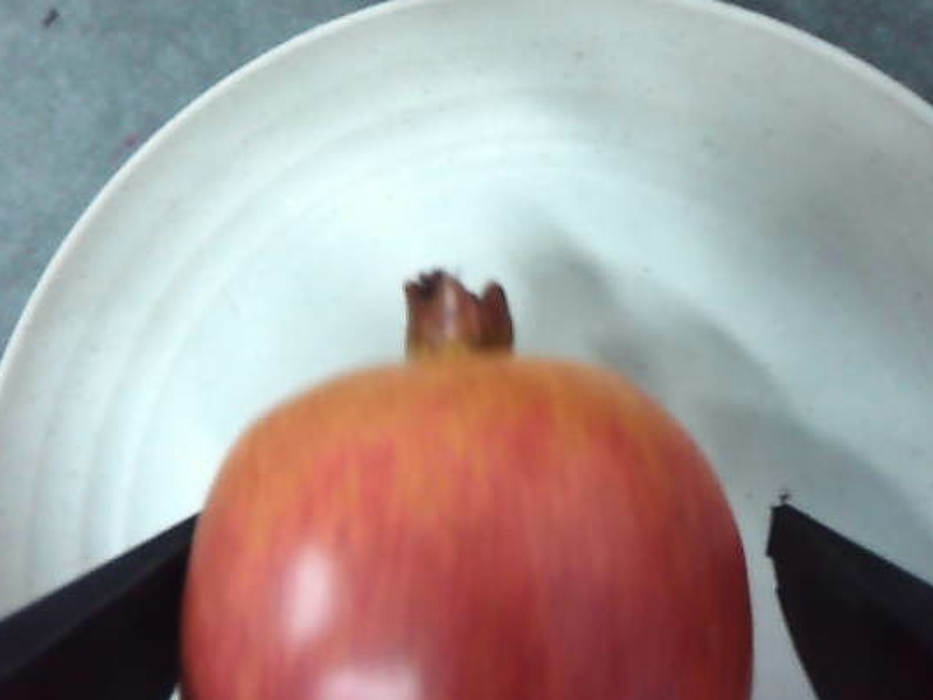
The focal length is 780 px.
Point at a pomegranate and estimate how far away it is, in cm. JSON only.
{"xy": [467, 558], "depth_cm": 7.8}
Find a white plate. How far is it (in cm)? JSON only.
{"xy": [718, 213], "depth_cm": 14.9}
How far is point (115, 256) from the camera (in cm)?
15.7
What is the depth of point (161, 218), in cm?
15.8
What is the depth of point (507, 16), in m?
0.143
